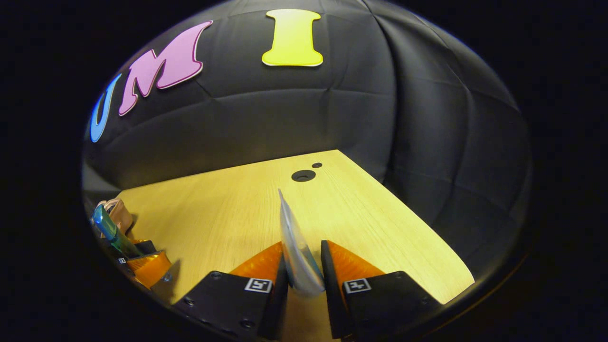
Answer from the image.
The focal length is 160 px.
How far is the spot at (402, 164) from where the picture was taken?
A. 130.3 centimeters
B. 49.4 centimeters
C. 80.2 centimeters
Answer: B
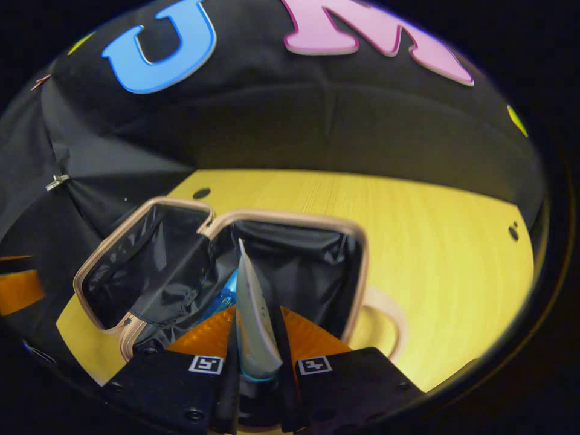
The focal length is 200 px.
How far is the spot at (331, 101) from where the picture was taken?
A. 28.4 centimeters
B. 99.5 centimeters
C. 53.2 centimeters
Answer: A
